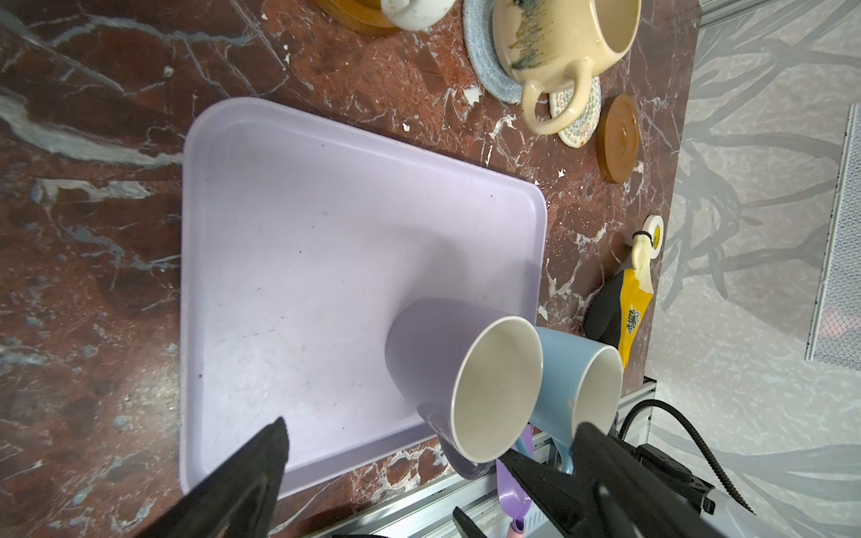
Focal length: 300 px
[request] Estimate the distance between the fingertips and the grey-blue coaster at (497, 83).
[reply] That's about 0.282m.
[request] pointing line of jaws within 0.03m of the tray at (336, 223)
(Y/N)
[reply] N
[request] Is the cream-yellow cup at (560, 41) positioned less than 0.5m from the arm's fingertips? (Y/N)
[reply] Y
[request] Ignoring left-right and up-down, how far ahead of the fingers along the approach axis is the tray at (336, 223)?
[reply] That'd be 0.135m.
